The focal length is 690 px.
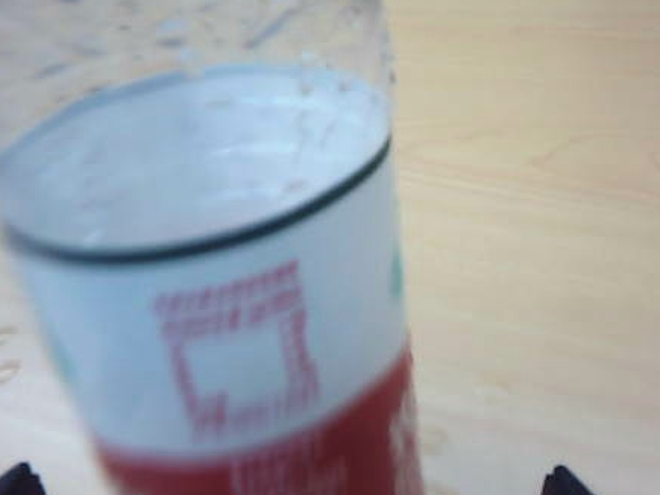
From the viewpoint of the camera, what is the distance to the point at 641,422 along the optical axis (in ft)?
0.698

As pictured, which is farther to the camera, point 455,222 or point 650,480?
point 455,222

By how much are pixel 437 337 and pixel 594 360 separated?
0.055 m

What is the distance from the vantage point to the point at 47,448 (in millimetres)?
235

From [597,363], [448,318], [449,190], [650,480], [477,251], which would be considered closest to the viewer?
[650,480]

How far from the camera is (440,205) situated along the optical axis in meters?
0.332

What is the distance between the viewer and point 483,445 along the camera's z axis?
0.213 m

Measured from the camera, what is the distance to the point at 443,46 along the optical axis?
52.3 centimetres

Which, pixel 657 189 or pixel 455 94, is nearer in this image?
pixel 657 189

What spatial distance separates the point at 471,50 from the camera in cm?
50.7

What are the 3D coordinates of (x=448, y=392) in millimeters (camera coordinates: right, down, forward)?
(40, 49, 233)

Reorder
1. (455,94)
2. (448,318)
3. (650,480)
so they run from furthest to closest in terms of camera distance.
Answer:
1. (455,94)
2. (448,318)
3. (650,480)

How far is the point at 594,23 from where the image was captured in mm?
526

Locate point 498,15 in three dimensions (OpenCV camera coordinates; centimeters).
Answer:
(14.2, -19.5, 57.0)

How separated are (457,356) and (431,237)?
0.077m

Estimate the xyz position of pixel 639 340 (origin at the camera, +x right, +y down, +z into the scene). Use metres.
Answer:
(0.109, 0.033, 0.242)

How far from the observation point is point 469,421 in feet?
0.728

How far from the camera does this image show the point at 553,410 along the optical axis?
0.726 feet

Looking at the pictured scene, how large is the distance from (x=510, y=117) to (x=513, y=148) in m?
0.040

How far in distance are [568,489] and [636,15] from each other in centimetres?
52.8

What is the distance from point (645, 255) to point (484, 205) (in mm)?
76

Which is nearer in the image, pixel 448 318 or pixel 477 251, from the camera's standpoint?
pixel 448 318

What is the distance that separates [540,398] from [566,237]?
97 millimetres
